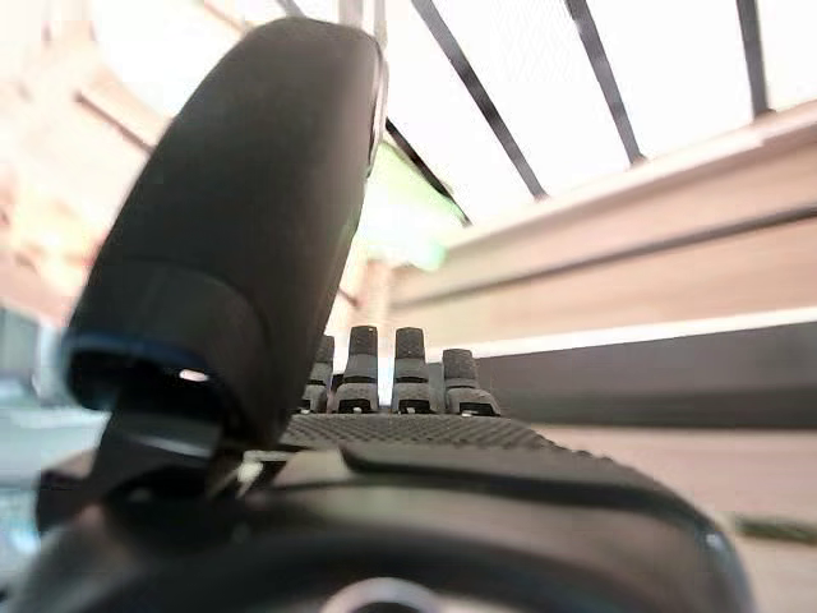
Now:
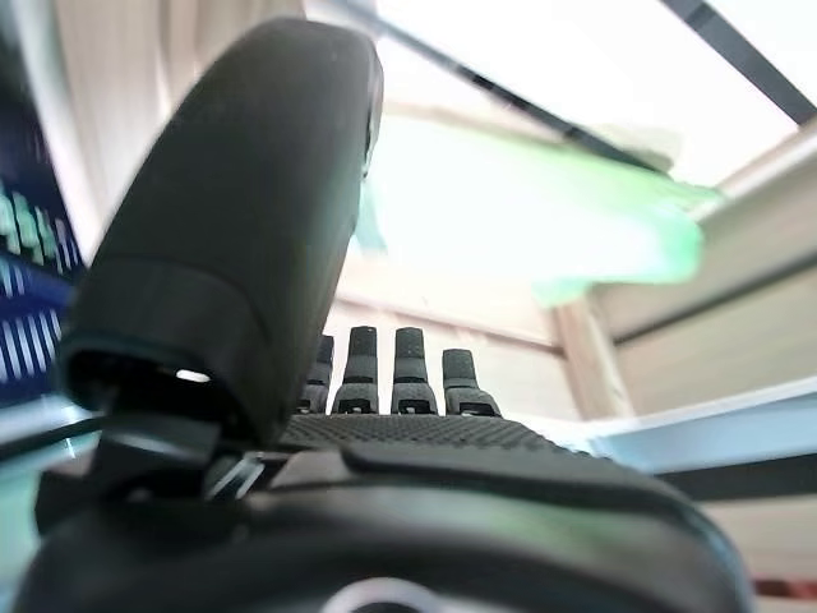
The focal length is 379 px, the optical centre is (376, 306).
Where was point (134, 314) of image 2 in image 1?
on the gripper
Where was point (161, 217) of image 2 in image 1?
on the gripper
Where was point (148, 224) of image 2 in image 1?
on the gripper
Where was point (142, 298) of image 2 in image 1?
on the gripper
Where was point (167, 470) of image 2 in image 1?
on the gripper
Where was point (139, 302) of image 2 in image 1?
on the gripper
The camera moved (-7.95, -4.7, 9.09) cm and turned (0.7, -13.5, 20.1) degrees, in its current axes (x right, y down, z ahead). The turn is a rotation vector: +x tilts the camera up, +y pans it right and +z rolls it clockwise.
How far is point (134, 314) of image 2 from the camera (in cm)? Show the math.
Match in image 1: it moves with the camera, so can't triangulate
Depth by eye ≈ 4.7 cm
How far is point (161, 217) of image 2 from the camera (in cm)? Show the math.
Match in image 1: it moves with the camera, so can't triangulate
Depth by eye ≈ 5.3 cm
